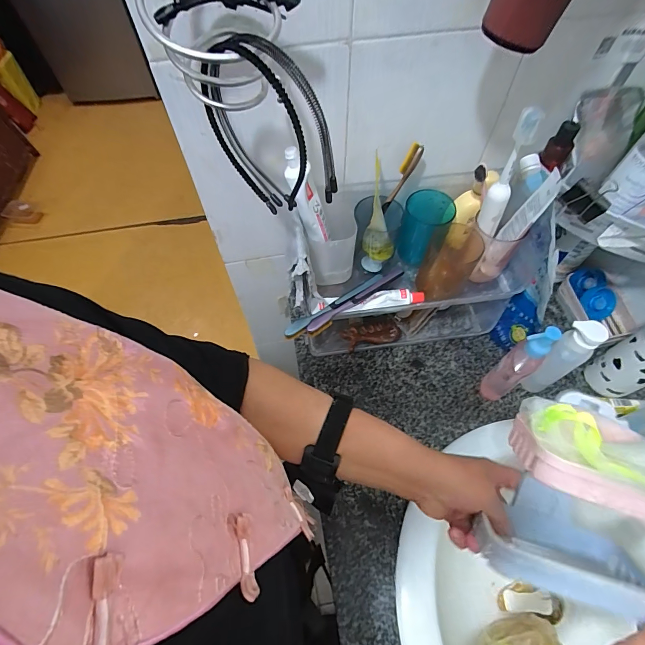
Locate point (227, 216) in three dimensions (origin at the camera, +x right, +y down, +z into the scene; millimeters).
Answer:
(-136, -152, 525)

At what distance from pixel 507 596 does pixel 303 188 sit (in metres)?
0.67

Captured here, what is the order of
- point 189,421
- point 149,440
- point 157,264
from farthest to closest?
point 157,264
point 189,421
point 149,440

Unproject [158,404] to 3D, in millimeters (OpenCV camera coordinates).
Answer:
(-91, 46, 204)

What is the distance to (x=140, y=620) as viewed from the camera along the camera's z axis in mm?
146

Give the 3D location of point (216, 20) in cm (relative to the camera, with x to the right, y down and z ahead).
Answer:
(-9.5, -27.1, 32.8)

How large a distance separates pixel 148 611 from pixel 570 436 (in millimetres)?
302

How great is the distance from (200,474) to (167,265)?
6.763ft

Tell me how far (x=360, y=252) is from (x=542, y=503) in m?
0.39

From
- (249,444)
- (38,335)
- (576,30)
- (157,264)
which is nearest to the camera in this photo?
(38,335)

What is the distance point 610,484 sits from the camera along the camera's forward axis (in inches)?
10.61

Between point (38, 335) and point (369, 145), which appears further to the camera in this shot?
point (369, 145)

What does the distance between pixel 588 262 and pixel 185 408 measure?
0.72 metres

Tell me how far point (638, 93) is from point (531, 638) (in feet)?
2.43

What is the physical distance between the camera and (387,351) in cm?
64.8

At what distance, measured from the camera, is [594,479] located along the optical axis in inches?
10.68

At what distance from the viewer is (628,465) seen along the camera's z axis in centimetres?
25.6

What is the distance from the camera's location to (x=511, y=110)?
463 mm

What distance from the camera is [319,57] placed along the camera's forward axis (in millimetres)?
375

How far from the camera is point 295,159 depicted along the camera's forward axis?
409mm

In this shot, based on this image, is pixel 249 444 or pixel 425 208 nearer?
pixel 249 444

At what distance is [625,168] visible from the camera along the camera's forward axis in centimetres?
44.0

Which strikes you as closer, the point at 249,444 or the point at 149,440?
the point at 149,440
